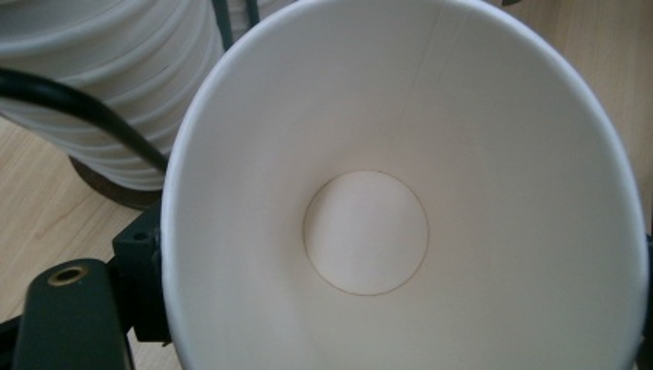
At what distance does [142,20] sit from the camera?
3.49 inches

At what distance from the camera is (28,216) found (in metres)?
0.182

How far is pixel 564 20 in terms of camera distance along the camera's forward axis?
276 mm

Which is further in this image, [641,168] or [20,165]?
[641,168]

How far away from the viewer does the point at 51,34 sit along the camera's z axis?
0.252 ft

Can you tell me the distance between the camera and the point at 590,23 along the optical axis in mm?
278

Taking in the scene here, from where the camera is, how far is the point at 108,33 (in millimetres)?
84

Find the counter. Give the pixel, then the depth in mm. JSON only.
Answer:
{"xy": [37, 208], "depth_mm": 184}

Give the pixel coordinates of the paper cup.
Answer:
(399, 201)

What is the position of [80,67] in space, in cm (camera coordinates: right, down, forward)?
(-6.5, -3.1, 8.8)

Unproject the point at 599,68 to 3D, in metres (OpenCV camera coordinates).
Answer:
(0.219, -0.092, 0.263)

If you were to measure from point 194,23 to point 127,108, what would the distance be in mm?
36

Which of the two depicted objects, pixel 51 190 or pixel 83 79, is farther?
pixel 51 190

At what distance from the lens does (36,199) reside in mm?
185

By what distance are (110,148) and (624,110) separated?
13.30 inches

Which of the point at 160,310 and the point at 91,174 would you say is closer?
the point at 160,310

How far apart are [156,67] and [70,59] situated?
0.024 m

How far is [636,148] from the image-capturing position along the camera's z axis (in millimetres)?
242

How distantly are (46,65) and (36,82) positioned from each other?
0.036ft
